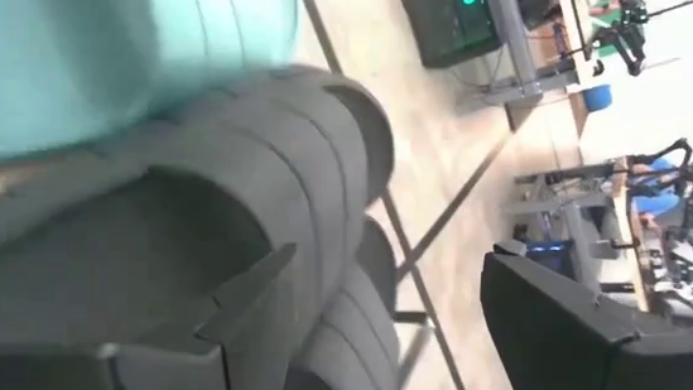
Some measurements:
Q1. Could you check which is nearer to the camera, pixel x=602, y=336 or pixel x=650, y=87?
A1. pixel x=602, y=336

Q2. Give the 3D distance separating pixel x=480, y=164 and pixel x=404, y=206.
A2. around 1.15 m

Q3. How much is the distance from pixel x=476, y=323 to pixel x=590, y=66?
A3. around 1.71 m

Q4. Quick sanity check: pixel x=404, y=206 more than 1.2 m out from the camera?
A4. yep

